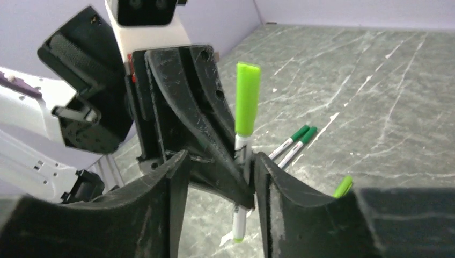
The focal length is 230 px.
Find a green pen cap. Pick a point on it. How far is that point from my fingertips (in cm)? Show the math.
Where the fingertips would meet: at (222, 157), depth ≈ 14.9 cm
Green pen cap: at (248, 71), depth ≈ 12.1 cm
Forward = object depth − fingertip depth = 12.1 − 14.9 = -2.8 cm
Right of the fingertips ≈ 1.5 cm
Down from the fingertips ≈ -4.8 cm
Distance = √(forward² + right² + down²) = √((-2.8)² + 1.5² + (-4.8)²) = 5.8 cm
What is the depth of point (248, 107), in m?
0.13
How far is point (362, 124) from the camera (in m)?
0.41
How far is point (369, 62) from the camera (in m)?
0.51
